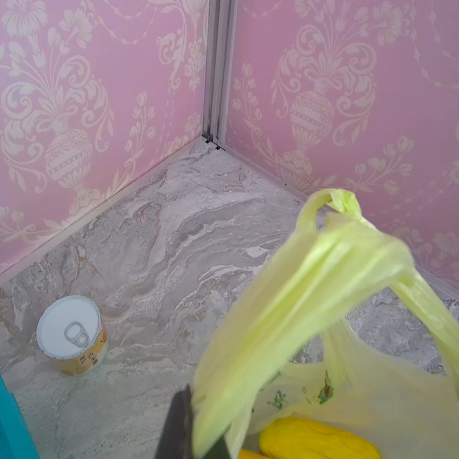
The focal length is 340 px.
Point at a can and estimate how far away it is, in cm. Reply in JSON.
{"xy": [71, 333], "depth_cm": 40.8}
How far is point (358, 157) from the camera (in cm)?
57.0
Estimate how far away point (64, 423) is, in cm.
40.3
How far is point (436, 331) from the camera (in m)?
0.17
